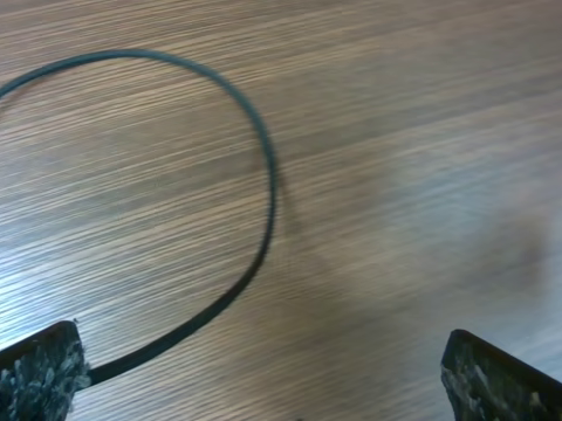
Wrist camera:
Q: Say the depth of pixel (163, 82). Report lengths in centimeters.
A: 22.1 cm.
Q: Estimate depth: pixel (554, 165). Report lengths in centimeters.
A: 25.0 cm.
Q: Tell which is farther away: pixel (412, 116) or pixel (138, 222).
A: Pixel (412, 116).
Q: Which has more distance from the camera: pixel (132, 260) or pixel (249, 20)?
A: Pixel (249, 20).
